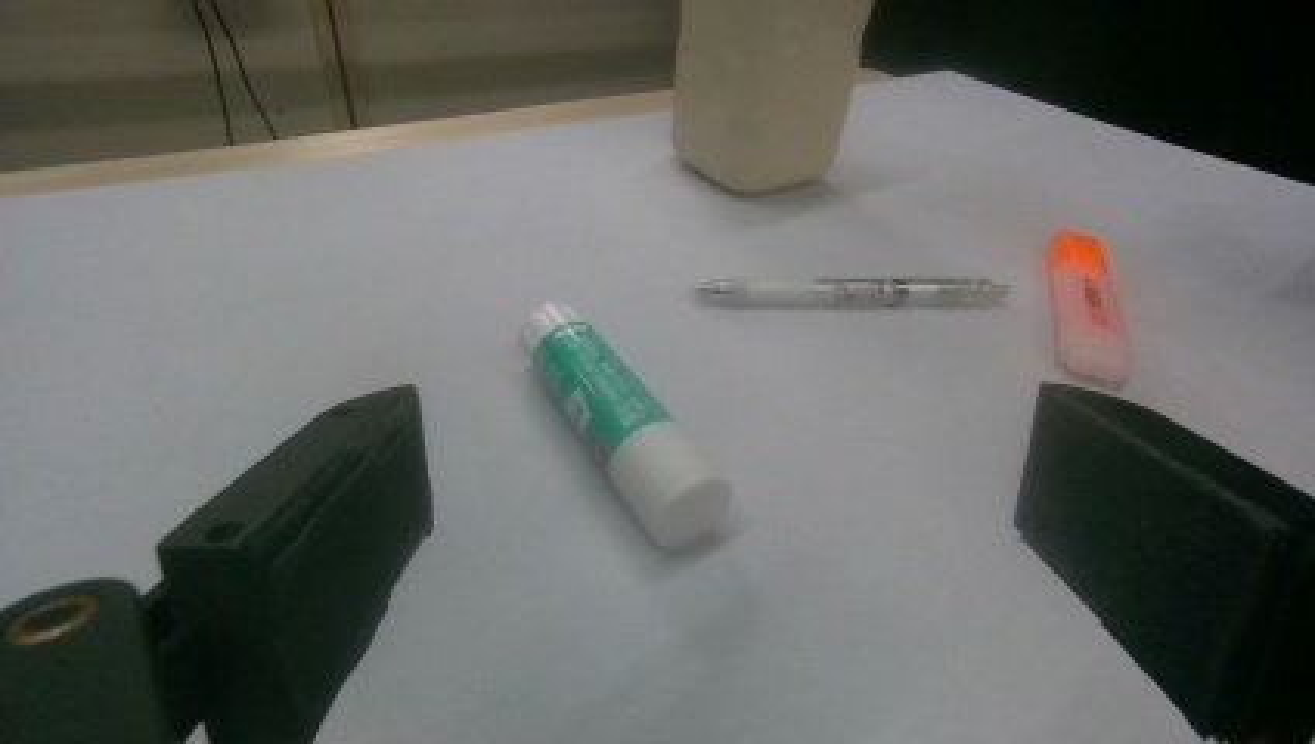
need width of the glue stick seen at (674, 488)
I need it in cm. About 2.3 cm, judging by the image.
